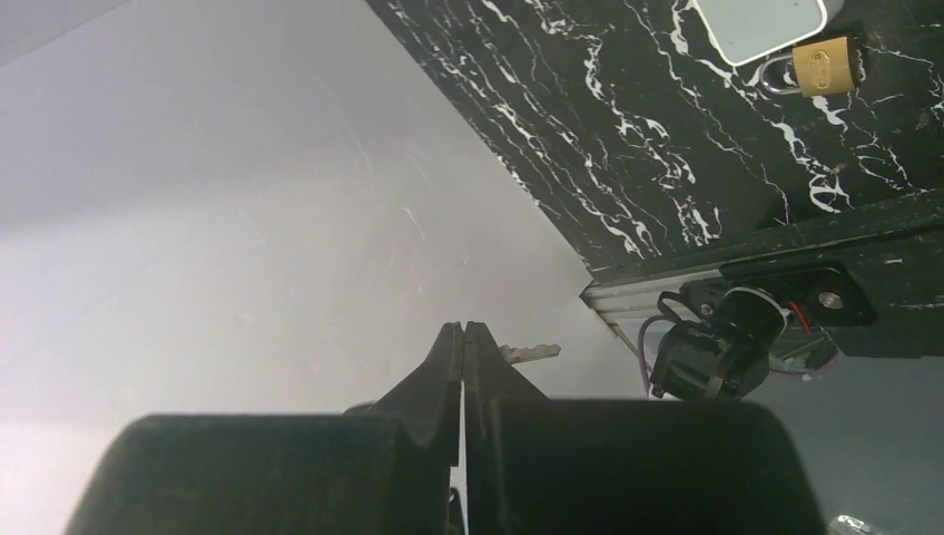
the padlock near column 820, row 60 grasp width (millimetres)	35
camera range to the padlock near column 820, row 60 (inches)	12.1
